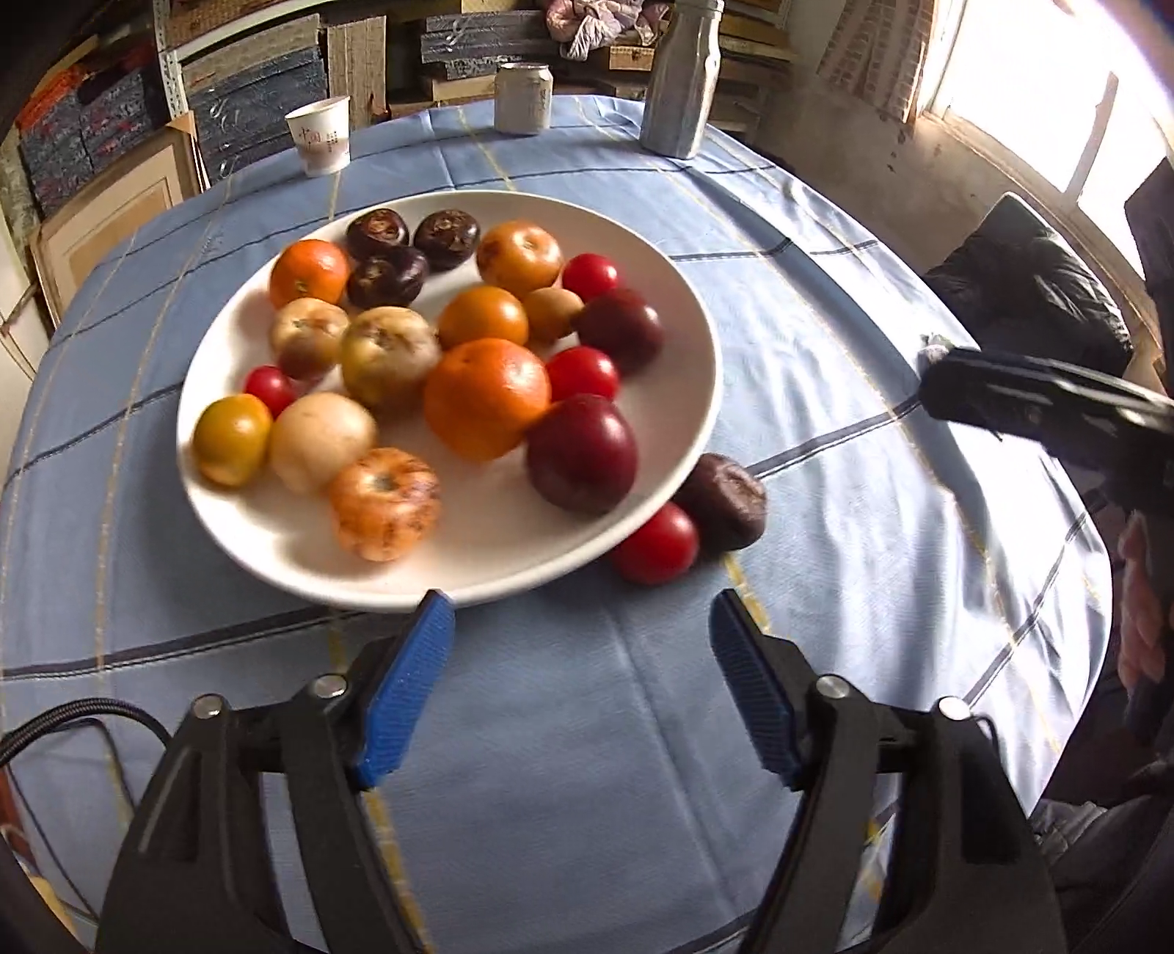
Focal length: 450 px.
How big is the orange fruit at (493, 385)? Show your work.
True span ~ 4.5 cm
Edges: (446, 444), (523, 348)
Span in pixels = sqrt((523 - 446)**2 + (444 - 348)**2) = 123 px
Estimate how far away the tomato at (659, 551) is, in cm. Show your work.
True span ~ 3.1 cm
Edges: (628, 579), (693, 522)
Span in pixels = sqrt((693 - 628)**2 + (579 - 522)**2) = 86 px
Depth = focal length * true span / span in pixels = 450 * 3.1 / 86 = 16.2 cm
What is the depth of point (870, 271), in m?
0.319
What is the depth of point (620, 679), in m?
0.149
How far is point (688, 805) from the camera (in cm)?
12.5
